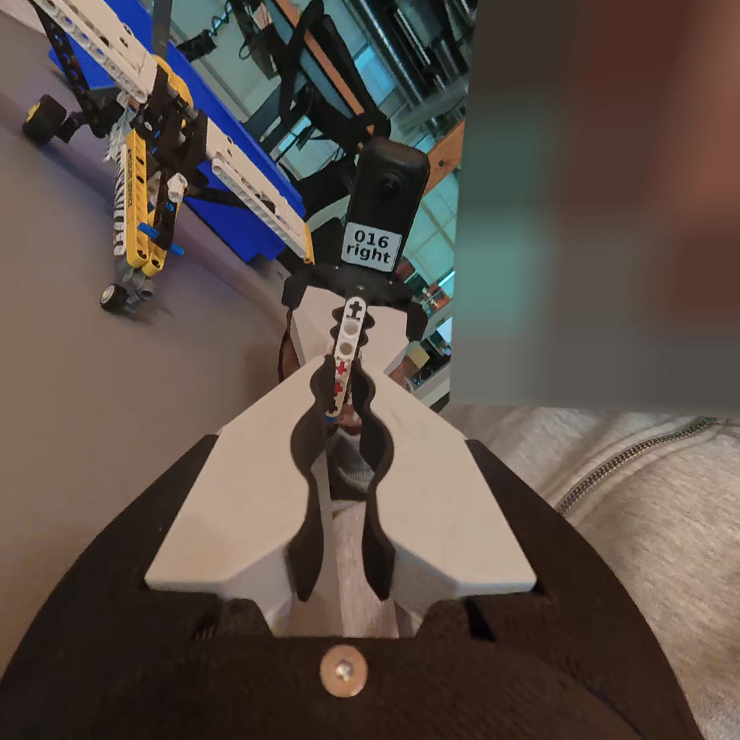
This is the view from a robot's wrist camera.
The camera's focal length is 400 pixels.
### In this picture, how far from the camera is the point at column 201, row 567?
Depth: 62 millimetres.

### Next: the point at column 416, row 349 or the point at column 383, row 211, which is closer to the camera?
Pretty sure it's the point at column 383, row 211.

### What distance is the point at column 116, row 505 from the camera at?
It's roughly 137 millimetres from the lens.

